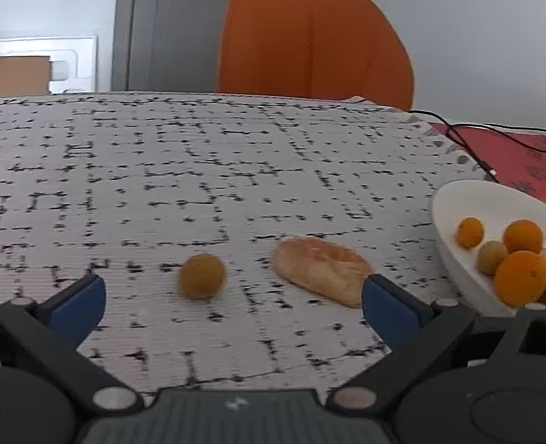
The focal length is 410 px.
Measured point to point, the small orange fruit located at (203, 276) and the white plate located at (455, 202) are 22.7 cm apart.
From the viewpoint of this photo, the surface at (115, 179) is 30.1 cm away.
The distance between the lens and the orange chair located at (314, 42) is 79.9 cm.
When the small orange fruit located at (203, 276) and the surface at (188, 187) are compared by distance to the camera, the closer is the small orange fruit located at (203, 276).
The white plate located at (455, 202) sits 33.0 cm from the camera.
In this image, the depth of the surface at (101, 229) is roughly 25.0 cm.
